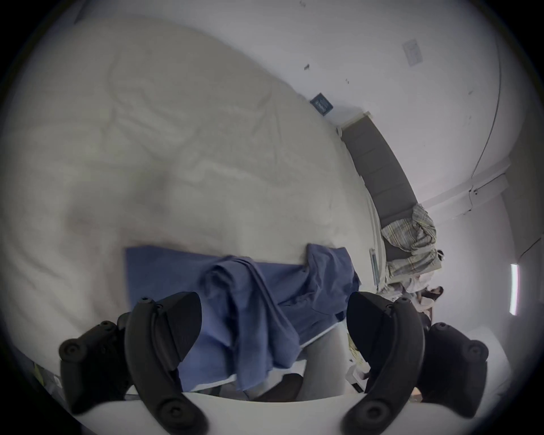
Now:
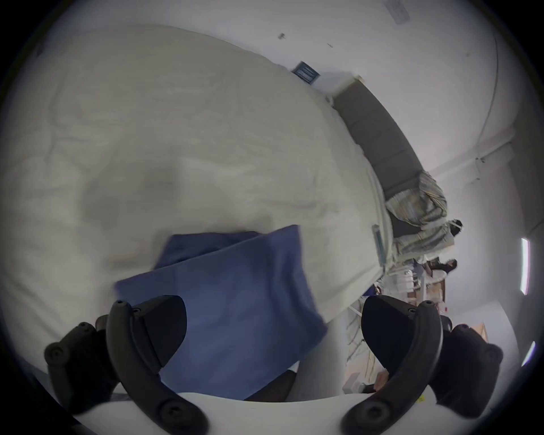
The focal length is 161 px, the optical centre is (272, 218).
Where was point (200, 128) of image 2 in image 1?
[254, 151]
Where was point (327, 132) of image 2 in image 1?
[337, 164]
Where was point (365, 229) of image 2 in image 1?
[364, 251]
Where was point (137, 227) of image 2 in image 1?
[210, 226]
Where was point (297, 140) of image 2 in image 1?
[317, 170]
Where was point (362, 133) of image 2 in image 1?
[365, 166]
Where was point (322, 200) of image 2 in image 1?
[334, 223]
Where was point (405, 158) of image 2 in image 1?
[401, 191]
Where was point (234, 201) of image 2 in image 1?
[280, 216]
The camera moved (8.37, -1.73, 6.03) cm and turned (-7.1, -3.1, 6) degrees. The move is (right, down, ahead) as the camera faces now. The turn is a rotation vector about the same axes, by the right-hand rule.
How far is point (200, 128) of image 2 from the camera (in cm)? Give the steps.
Match in image 1: (254, 151)
Lens distortion: too large to triangulate
Estimated depth ~ 22.8 cm
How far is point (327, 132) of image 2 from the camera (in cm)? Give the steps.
Match in image 1: (337, 164)
Lens distortion: too large to triangulate
Estimated depth ~ 58.1 cm
